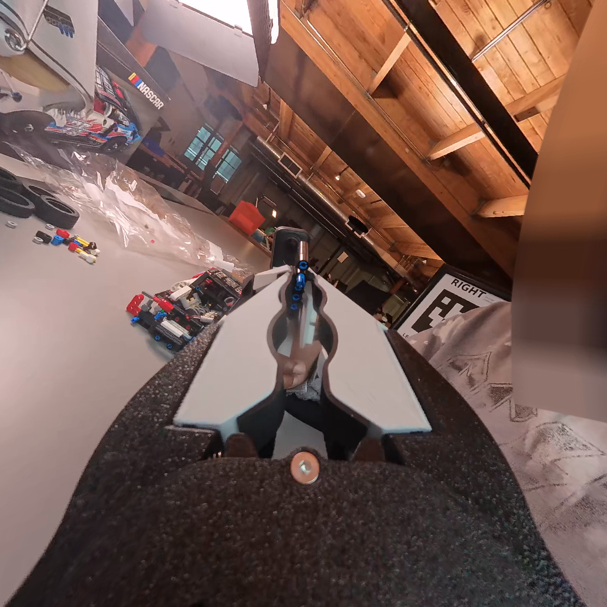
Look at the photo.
What is the distance between the camera and the point at <490, 58>? Measure in cm. No need to be exact. Spell it out.
Answer:
Two hundred forty-two centimetres.
Which is closer: the point at <380, 178>, the point at <438, 328>?
Answer:
The point at <438, 328>.
How far off is the point at <380, 178> from the point at <490, 58>? Measure in cm. No need to be exact. Spell it out.
Answer:
One hundred ninety-two centimetres.
